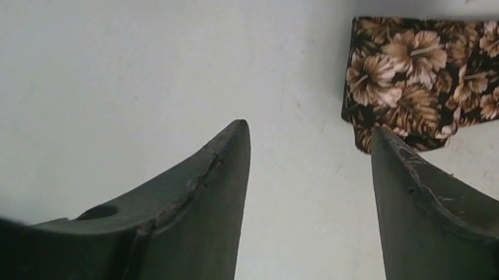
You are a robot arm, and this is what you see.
Q: Looking at the image, how far left or right of the fingertips is the fabric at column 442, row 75? [cm] Roughly is fine.
A: 6 right
Q: How far past the fingertips, in the pointing direction, is the fabric? [cm] Roughly is fine. Number only.
A: 5
